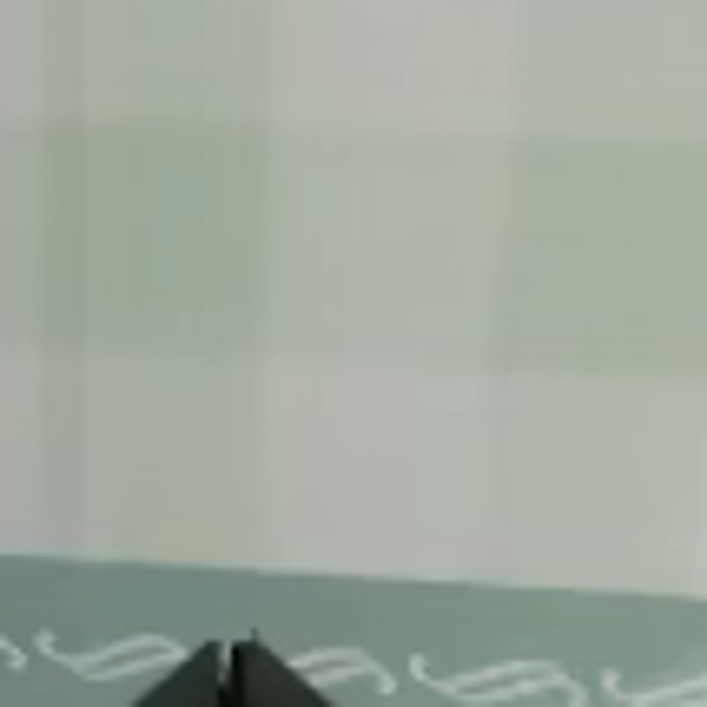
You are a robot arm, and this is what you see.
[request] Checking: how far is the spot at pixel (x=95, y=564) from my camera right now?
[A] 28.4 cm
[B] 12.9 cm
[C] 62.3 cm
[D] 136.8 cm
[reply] [A]
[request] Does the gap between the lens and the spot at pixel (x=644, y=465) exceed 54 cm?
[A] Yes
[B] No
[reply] [B]
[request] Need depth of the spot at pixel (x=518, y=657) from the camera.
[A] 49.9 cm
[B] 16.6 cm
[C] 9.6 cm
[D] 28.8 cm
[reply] [D]
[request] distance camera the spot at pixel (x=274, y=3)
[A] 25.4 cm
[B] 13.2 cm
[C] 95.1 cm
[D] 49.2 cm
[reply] [A]
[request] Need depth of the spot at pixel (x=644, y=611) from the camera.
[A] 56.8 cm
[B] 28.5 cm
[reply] [B]
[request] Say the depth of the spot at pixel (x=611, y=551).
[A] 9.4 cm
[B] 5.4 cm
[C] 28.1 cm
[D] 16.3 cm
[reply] [C]
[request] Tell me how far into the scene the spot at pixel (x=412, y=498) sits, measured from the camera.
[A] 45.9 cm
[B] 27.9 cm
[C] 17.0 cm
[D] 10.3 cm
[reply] [B]
